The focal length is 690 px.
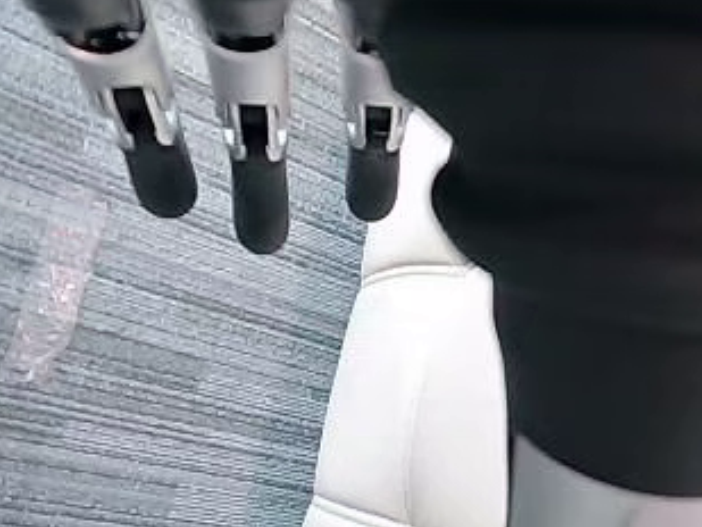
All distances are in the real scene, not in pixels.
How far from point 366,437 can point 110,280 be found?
0.889 feet

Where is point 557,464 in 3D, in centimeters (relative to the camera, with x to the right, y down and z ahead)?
(2.1, 2.0, 6.6)

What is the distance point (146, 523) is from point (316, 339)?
0.759 ft

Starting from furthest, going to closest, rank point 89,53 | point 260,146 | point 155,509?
point 155,509
point 260,146
point 89,53

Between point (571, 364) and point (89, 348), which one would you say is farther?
point (89, 348)

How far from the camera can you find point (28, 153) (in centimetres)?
59.7

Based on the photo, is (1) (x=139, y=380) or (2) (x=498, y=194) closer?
(2) (x=498, y=194)

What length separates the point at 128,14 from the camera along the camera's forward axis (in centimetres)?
11.7

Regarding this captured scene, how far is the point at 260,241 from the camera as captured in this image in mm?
196

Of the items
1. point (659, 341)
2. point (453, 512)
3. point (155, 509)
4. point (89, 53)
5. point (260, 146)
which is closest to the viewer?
point (659, 341)

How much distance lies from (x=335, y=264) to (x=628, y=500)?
643 millimetres

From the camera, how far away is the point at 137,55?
0.440 feet

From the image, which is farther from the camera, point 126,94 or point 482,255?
point 126,94

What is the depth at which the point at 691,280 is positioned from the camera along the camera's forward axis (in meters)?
0.054

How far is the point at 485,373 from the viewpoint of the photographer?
0.392 m

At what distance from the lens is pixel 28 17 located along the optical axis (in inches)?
24.33

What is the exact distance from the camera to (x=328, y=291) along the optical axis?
69.5cm

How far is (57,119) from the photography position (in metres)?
0.613

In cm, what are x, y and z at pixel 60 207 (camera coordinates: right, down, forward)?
(-24.4, -4.4, 59.9)

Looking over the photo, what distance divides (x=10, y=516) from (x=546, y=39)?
1.955 feet

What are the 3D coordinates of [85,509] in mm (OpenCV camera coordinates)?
(-221, 204, 554)

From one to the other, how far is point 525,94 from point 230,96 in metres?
0.110

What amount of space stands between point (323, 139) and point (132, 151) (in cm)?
57.4
